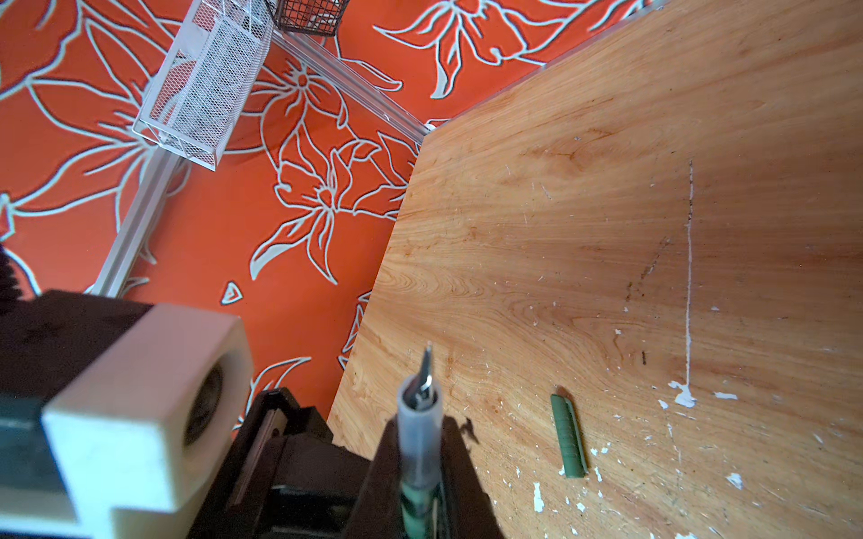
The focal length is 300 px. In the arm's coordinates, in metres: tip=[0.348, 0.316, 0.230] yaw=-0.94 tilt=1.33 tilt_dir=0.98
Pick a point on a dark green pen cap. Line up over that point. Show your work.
Dark green pen cap: pixel (567, 436)
Going straight down, the gripper lands at: (418, 432)
Error right in the picture ≈ -0.066 m, ignoring height (the point only appears right of the landing spot because of the viewpoint)
Error up in the picture ≈ 0.030 m
Picture right, in the arm's axes = (cos(yaw), sin(yaw)) = (cos(-0.94), sin(-0.94)) = (0.590, -0.808)
Picture up, in the arm's axes = (-sin(yaw), cos(yaw)) = (0.808, 0.590)
Move = error right × picture right + error up × picture up = -0.066 × (0.590, -0.808) + 0.030 × (0.808, 0.590) = (-0.015, 0.071) m
New position = tip + move = (0.348, 0.316) + (-0.015, 0.071) = (0.333, 0.387) m
Length of the move = √((-0.015)² + 0.071²) = 0.073 m
Lined up to begin with (within 0.02 m)? 0.073 ≥ 0.02, so no
